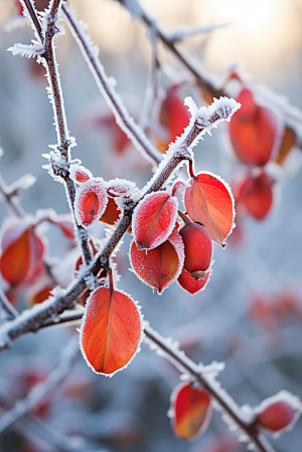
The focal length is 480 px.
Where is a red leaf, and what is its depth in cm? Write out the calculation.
Pixel: (110, 330)
Edge pixels: (107, 374), (113, 290)
Size in pixels = √((113 - 107)² + (374 - 290)²) = 84 px
Actual size ≈ 2.5 cm
Depth = focal length · actual size / size in pixels = 480 · 2.5 / 84 = 14.3 cm
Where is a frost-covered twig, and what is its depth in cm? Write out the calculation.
Pixel: (110, 88)
Edge pixels: (63, 4), (152, 161)
Size in pixels = √((152 - 63)² + (161 - 4)²) = 180 px
Actual size ≈ 6.2 cm
Depth = focal length · actual size / size in pixels = 480 · 6.2 / 180 = 16.5 cm
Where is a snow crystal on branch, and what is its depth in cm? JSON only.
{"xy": [27, 49], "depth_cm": 12.9}
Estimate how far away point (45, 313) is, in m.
0.16
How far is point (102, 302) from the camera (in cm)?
14.1
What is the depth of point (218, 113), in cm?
12.4
